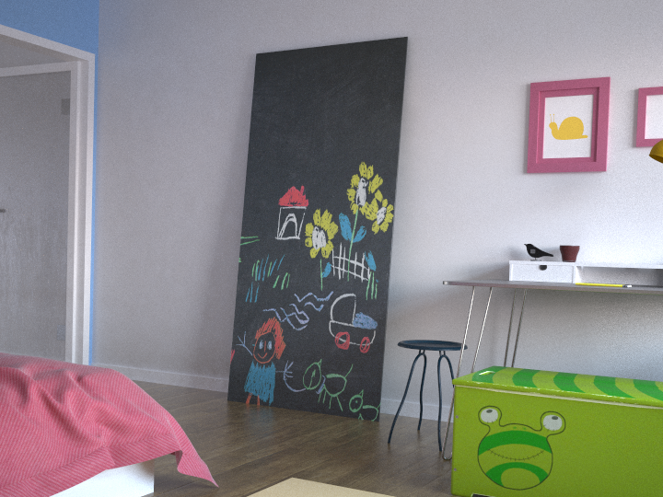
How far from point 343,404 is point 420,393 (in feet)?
1.74

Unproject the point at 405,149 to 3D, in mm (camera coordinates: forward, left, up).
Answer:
(4377, -394, 525)

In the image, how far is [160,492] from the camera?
2799 mm

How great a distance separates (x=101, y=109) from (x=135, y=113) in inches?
11.9

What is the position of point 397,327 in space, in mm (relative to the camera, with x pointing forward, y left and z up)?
(4375, -354, -424)

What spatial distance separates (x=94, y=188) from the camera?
544 centimetres

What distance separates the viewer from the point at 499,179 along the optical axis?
4.13 metres

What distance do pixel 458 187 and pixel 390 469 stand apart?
1.63m

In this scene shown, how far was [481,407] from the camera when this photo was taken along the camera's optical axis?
2846 millimetres

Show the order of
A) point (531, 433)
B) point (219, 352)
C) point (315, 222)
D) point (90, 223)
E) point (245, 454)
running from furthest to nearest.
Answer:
point (90, 223), point (219, 352), point (315, 222), point (245, 454), point (531, 433)

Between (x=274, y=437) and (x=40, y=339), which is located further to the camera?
(x=40, y=339)

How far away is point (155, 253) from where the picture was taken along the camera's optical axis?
5.19 meters

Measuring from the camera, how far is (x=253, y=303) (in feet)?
15.1

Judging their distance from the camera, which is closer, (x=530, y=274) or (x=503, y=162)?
(x=530, y=274)

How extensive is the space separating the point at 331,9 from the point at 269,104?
0.63 meters

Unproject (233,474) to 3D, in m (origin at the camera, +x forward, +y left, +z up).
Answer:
(3.07, 0.37, -0.86)

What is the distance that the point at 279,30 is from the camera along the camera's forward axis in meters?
4.78

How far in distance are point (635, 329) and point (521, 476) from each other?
1341mm

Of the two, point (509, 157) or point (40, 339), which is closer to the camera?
point (509, 157)

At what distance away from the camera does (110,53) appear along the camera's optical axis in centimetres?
541

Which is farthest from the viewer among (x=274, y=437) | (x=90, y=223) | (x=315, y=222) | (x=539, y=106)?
(x=90, y=223)

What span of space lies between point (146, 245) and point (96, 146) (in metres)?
0.79

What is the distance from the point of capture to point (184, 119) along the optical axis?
5099 mm
